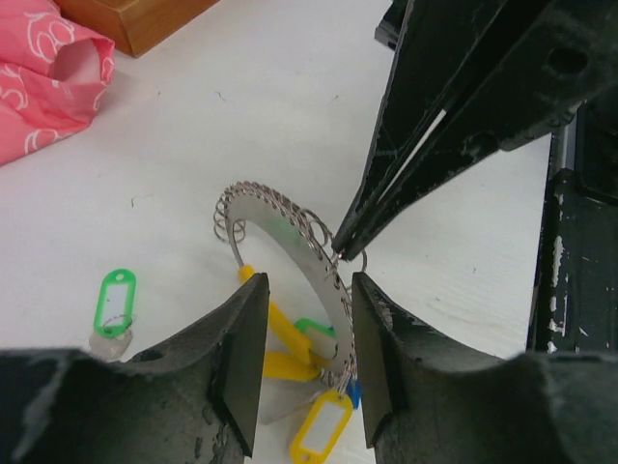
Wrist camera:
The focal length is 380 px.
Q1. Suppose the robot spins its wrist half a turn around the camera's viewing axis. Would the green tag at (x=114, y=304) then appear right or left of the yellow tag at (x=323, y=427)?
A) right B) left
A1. A)

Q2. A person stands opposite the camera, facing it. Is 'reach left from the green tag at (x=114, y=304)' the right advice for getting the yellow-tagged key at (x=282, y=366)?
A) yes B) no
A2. A)

